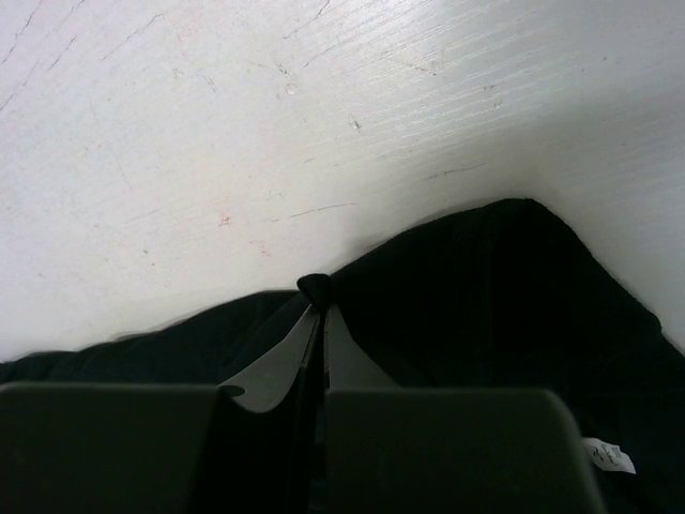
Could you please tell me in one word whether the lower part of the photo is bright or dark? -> Dark
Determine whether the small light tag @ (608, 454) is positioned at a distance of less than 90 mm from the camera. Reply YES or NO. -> NO
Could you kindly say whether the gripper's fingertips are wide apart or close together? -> The gripper's fingertips are close together, with a bit of the fabric pinched at them.
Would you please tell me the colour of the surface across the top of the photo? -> White, or off-white
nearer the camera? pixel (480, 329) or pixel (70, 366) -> Pixel (480, 329)
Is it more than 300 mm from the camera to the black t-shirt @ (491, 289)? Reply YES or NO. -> NO
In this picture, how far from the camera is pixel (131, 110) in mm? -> Roughly 161 mm
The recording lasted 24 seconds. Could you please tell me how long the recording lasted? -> The recording lasted 24 seconds.
